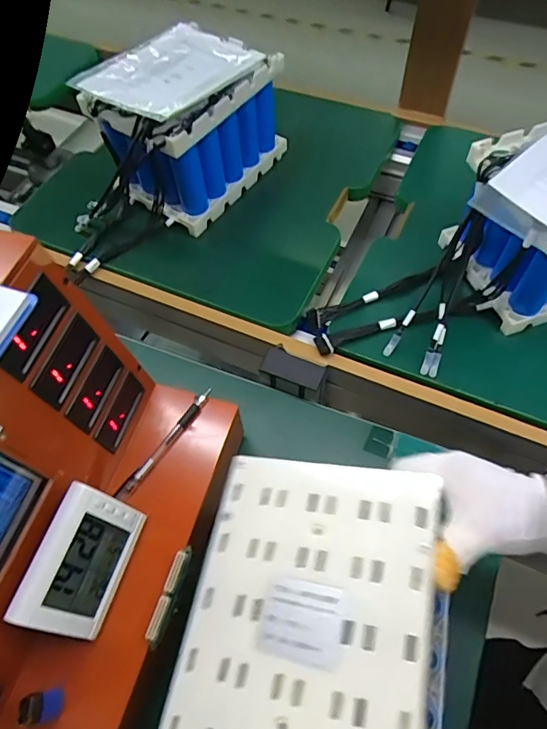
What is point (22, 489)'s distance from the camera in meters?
0.406

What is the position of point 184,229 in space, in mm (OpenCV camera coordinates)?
(-135, -203, 739)

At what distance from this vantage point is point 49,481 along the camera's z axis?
1.417 ft

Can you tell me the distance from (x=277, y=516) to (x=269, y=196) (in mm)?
584

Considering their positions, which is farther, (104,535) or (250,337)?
(250,337)

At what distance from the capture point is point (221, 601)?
379 mm

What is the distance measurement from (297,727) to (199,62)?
0.744m

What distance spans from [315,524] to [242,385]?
29.3cm

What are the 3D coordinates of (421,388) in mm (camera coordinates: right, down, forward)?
(182, 30, 600)

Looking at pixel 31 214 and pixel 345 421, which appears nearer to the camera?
pixel 345 421

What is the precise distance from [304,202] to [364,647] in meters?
0.710

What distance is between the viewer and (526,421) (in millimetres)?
573

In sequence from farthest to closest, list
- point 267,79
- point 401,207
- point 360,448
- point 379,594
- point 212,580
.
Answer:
point 401,207, point 267,79, point 360,448, point 212,580, point 379,594

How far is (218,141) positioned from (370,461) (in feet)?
1.570

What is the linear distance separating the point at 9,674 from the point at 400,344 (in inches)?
20.21

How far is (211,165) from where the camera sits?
0.702 meters

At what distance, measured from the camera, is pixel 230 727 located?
332mm

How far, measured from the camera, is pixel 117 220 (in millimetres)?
747

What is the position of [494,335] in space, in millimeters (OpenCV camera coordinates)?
(288, -38, 638)

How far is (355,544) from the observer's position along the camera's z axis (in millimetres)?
367

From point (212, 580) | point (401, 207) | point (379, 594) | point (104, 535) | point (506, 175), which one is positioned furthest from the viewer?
point (401, 207)

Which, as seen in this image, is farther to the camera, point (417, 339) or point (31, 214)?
point (31, 214)

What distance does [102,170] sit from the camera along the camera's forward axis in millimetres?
845
